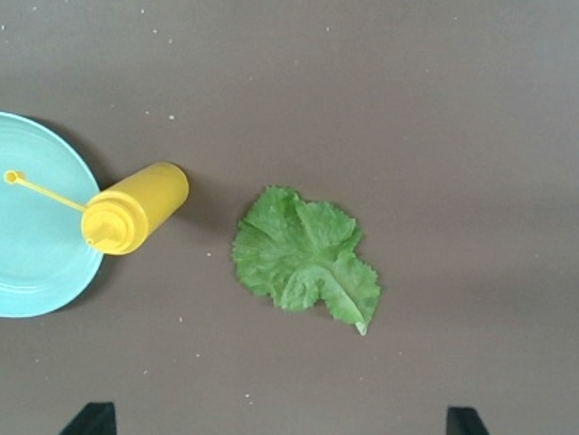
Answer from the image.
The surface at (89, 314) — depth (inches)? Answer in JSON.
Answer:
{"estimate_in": 23.0}
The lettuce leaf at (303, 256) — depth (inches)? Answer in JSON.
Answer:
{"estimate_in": 21.4}
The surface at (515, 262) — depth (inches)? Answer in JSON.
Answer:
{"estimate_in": 21.2}
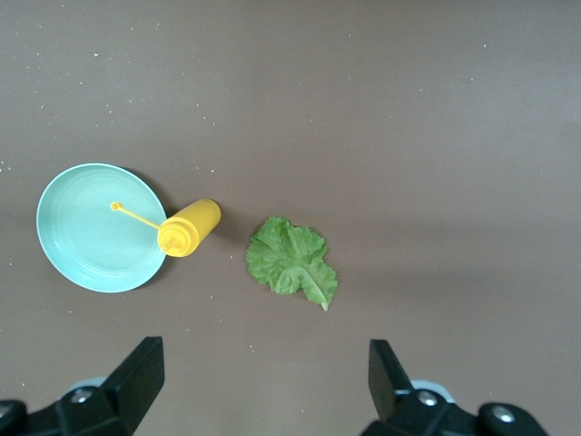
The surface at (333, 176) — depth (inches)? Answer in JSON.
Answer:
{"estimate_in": 20.6}
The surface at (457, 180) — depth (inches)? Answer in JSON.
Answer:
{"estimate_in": 20.5}
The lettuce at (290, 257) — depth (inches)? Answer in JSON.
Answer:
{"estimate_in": 21.4}
